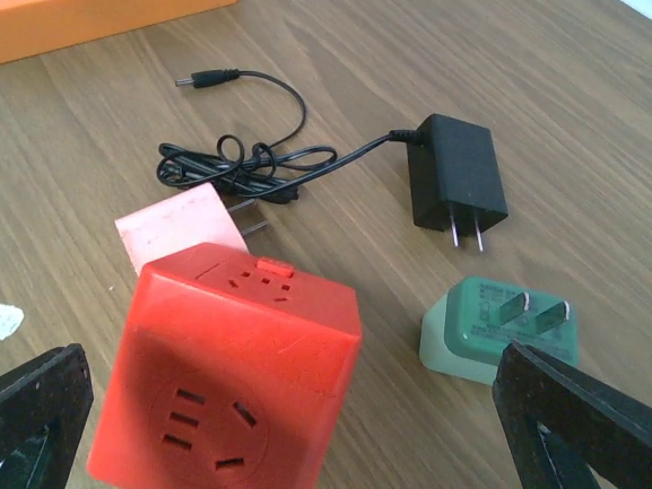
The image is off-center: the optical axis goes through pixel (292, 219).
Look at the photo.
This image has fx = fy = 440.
<question>To reach the green plug, what x, y, z offset in cm should be added to the fingertip position? Axes are the camera's: x forward, y left, z up.</question>
<answer>5.2, -6.4, 0.1</answer>
